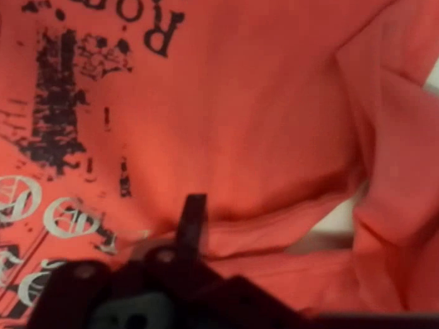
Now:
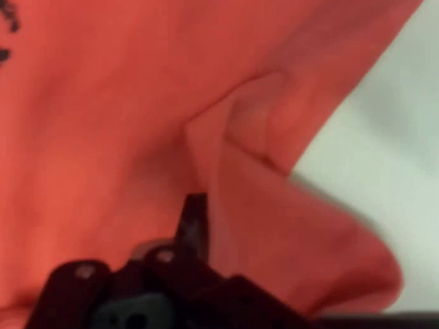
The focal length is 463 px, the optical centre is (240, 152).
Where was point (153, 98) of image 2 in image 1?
[300, 34]
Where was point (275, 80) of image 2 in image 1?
[405, 0]
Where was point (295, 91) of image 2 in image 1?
[424, 7]
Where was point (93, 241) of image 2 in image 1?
[260, 164]
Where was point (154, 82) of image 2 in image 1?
[299, 20]
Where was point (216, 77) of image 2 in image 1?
[352, 7]
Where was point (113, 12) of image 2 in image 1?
out of view
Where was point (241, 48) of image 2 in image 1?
out of view
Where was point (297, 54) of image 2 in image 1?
out of view
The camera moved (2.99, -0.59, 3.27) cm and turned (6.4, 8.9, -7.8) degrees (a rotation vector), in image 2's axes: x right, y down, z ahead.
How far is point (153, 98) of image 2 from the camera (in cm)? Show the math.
In image 1: (300, 34)
Lens distortion: small
Corrected for the turn = (300, 34) rotated by (-6.4, -8.9, 7.8) degrees = (239, 93)
Disparity in x = 239 - 153 = 86 px
Pixels from centre = 239 - 240 = -1 px
Depth = (focal length * move right - pixels from centre * move ahead) / disparity = (463 * 2.99 - (-1) * 3.27) / 86 = (1384.37 - (-3.27)) / 86 = 1387.64 / 86 = 16.1 cm
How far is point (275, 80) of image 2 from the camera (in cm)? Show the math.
In image 1: (405, 0)
Lens distortion: small
Corrected for the turn = (405, 0) rotated by (-6.4, -8.9, 7.8) degrees = (339, 78)
Disparity in x = 339 - 275 = 64 px
Pixels from centre = 339 - 240 = 99 px
Depth = (focal length * move right - pixels from centre * move ahead) / disparity = (463 * 2.99 - 99 * 3.27) / 64 = (1384.37 - 323.73) / 64 = 1060.64 / 64 = 16.6 cm
